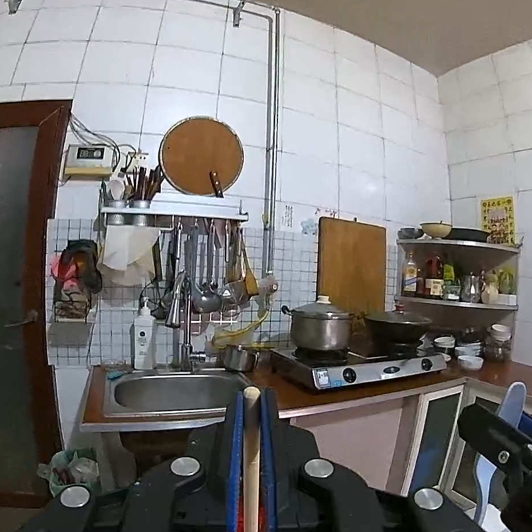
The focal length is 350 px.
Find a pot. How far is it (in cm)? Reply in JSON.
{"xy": [322, 326], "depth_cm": 126.0}
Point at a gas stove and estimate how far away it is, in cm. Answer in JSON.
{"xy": [366, 362], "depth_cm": 124.7}
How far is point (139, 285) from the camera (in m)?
1.361
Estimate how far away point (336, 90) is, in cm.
161.9
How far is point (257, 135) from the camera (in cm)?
149.2
